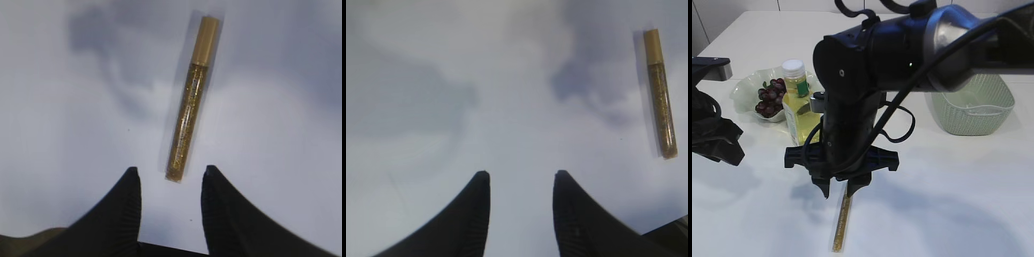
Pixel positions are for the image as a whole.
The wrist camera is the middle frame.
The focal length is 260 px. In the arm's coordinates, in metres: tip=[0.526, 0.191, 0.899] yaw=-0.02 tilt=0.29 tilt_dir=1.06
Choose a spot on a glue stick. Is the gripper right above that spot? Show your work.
Glue stick: pixel (660, 94)
Going straight down, the gripper lands at: (500, 137)
Offset right in the image ≈ 0.154 m
Offset up in the image ≈ 0.042 m
Image right, in the arm's axes = (cos(yaw), sin(yaw)) = (cos(-0.02), sin(-0.02)) = (1.000, -0.020)
Image up, in the arm's axes = (-sin(yaw), cos(yaw)) = (0.020, 1.000)
Move = offset right × image right + offset up × image up = 0.154 × (1.000, -0.020) + 0.042 × (0.020, 1.000) = (0.155, 0.039) m
Target = tip + move = (0.526, 0.191) + (0.155, 0.039) = (0.681, 0.230) m
Distance to move = √(0.155² + 0.039²) = 0.160 m
Lined up (within 0.02 m)? 0.160 ≥ 0.02, so no
